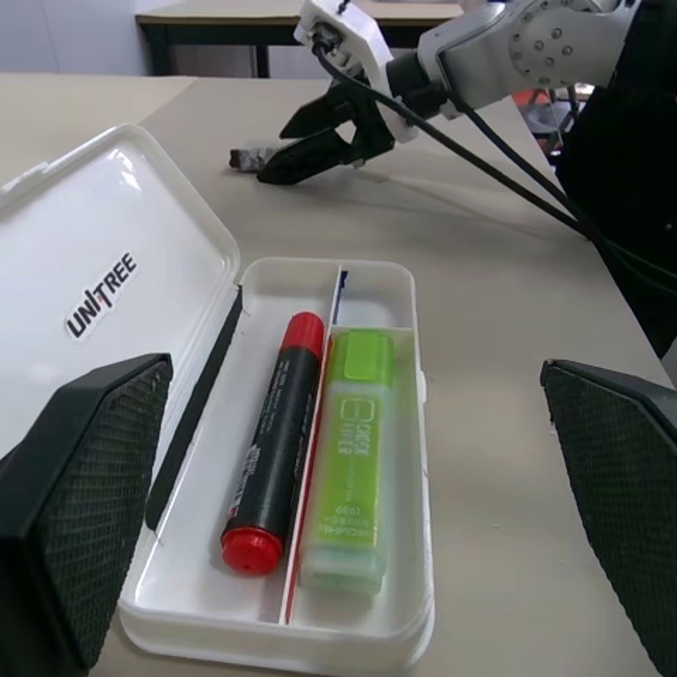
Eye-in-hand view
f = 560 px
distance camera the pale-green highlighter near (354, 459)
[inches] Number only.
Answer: 6.7
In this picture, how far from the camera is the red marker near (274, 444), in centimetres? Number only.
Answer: 17.2
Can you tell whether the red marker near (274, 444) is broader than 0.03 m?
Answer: No
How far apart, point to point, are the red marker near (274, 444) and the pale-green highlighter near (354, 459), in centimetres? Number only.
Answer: 2.5
